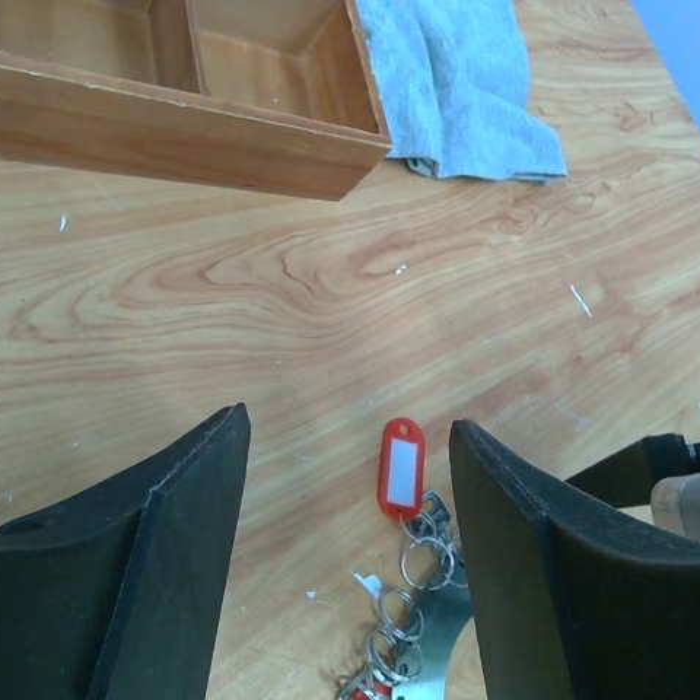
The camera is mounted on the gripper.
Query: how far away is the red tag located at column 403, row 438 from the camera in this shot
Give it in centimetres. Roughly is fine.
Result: 27 cm
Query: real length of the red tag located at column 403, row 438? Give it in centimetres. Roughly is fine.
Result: 5 cm
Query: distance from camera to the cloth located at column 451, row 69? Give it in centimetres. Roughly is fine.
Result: 35 cm
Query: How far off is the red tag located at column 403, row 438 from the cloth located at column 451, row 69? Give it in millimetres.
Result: 231 mm
